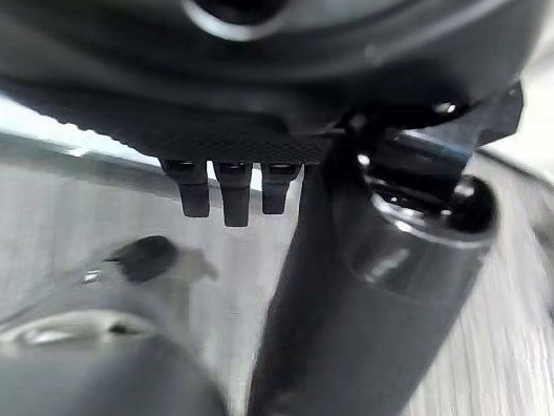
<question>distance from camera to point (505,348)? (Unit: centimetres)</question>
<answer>105.1</answer>
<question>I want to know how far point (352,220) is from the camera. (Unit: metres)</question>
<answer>0.065</answer>
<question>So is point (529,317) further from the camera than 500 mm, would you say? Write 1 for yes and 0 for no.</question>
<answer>1</answer>
